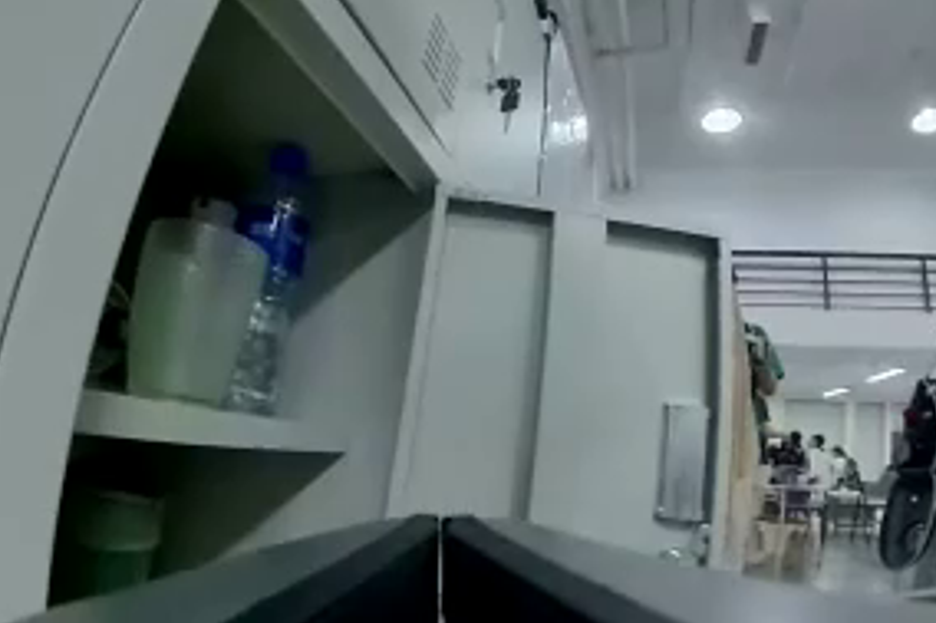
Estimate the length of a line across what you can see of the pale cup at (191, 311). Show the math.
Actual size: about 6.8 cm
Edges: (133, 297), (245, 325)
Size in the image = sqrt((245 - 133)^2 + (325 - 297)^2) = 115 px
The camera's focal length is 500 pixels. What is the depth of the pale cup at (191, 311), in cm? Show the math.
Distance = focal length * actual size / size in the image = 500 * 6.8 / 115 = 29.6 cm
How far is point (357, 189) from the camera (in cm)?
45.9
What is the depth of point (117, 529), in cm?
28.4
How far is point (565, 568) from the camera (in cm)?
8.3
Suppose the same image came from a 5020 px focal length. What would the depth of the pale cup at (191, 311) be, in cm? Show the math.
Distance = focal length * actual size / size in the image = 5020 * 6.8 / 115 = 296.8 cm
